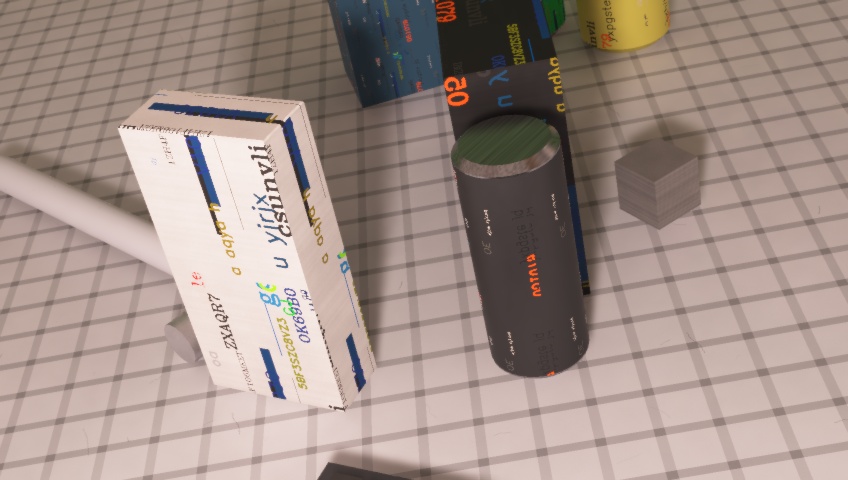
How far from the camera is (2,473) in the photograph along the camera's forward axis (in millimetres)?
688

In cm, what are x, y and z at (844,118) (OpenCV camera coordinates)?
(26.7, -7.7, 81.4)

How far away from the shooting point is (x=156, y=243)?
2.626ft

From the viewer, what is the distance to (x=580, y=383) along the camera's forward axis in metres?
0.66

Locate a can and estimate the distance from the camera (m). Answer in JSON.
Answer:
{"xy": [522, 244], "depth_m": 0.615}

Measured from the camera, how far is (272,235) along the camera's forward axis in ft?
2.02

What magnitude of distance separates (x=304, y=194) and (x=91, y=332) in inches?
9.11

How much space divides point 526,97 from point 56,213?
38.3 centimetres

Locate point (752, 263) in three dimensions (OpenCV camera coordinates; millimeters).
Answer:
(183, 13, 714)

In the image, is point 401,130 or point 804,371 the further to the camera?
point 401,130

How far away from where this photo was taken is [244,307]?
0.66m

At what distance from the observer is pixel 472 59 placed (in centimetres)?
64.7

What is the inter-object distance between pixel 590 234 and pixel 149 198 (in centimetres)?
26.8

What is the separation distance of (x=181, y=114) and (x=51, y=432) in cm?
21.1

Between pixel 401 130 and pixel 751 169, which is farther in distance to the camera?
pixel 401 130

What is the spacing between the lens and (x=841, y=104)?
828mm

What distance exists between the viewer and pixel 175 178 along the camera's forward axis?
62.2 cm

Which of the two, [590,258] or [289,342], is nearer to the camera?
[289,342]
